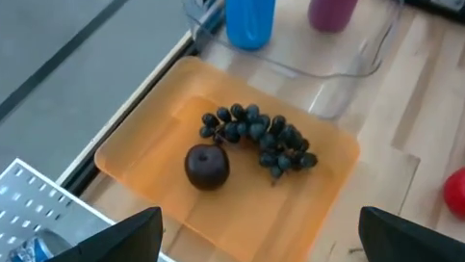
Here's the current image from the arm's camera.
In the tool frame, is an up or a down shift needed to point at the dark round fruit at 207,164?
down
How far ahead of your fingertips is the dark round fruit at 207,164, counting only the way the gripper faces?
approximately 0.243 m
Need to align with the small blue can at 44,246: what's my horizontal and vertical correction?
0.187 m left, then 0.115 m down
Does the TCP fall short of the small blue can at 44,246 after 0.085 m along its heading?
yes
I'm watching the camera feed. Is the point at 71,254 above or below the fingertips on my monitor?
below
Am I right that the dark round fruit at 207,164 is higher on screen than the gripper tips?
yes
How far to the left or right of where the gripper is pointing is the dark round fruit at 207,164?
0.042 m left
